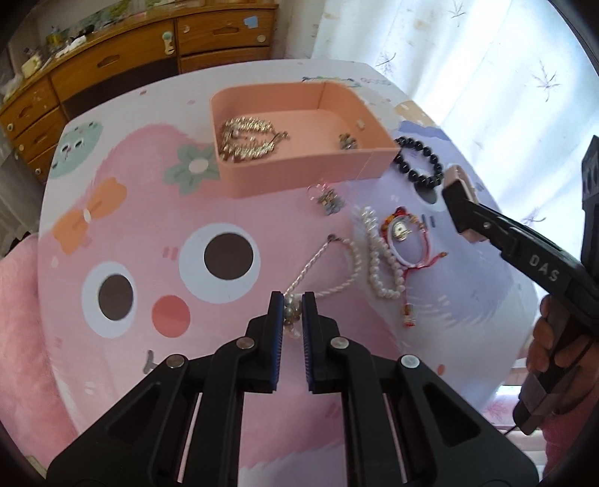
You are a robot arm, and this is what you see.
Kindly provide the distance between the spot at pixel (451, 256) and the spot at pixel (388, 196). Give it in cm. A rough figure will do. about 11 cm
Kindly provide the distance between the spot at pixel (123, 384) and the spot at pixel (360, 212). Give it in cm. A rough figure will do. about 28 cm
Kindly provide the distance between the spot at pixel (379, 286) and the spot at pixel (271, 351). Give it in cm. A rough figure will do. about 15 cm
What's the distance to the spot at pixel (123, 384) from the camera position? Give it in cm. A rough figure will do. about 12 cm
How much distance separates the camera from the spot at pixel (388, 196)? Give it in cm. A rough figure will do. about 24 cm
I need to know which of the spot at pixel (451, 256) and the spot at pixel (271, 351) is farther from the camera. the spot at pixel (451, 256)
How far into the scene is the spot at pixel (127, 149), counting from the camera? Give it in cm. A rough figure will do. about 22 cm
